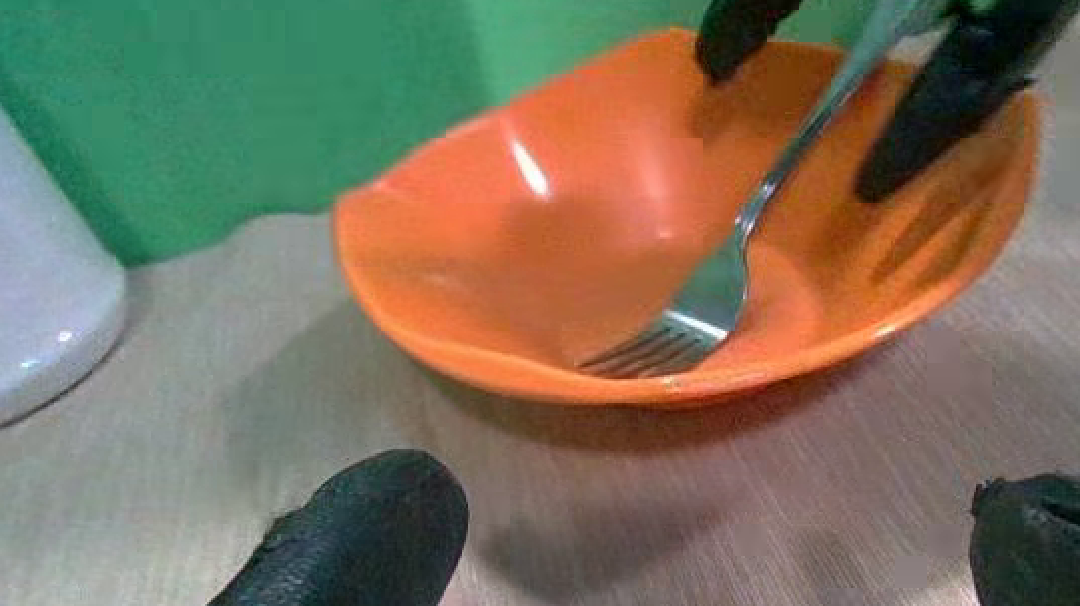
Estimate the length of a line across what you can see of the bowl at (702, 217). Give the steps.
True span ≈ 18.5 cm
Edges: (334, 217), (1018, 217)
Span in pixels = 1018 − 334 = 684 px
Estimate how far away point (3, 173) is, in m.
0.283
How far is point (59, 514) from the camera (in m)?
0.258
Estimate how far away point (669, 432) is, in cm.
23.1
